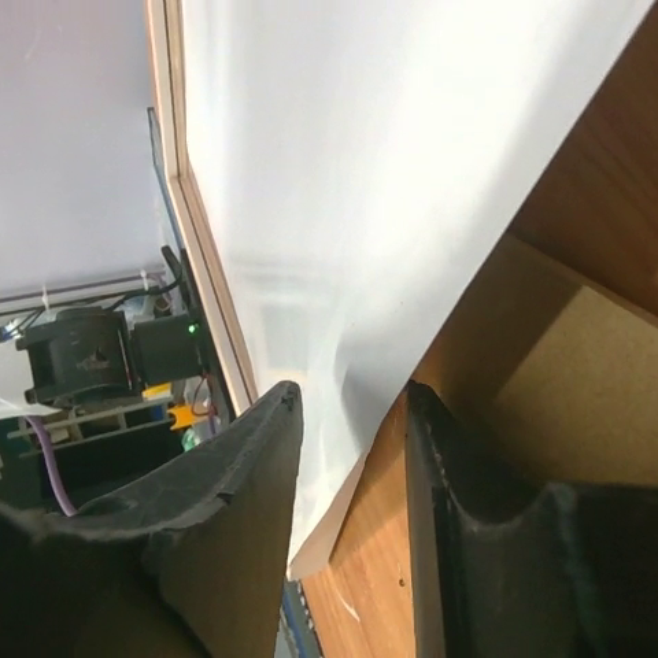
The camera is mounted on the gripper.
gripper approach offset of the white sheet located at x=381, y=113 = 4 centimeters.
